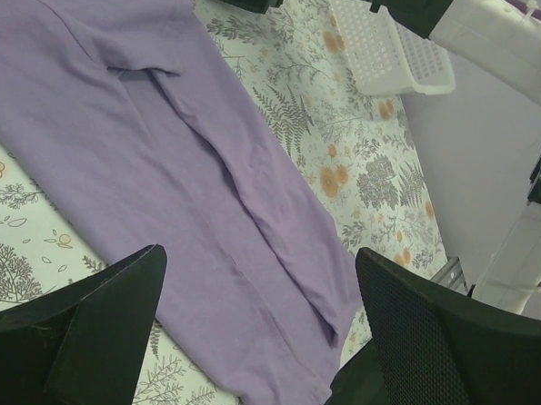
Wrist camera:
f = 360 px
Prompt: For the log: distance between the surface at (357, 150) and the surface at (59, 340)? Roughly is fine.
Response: 576 mm

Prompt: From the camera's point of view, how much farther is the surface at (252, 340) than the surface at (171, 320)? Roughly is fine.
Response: 57 mm

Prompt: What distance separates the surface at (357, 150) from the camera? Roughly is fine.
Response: 603 mm

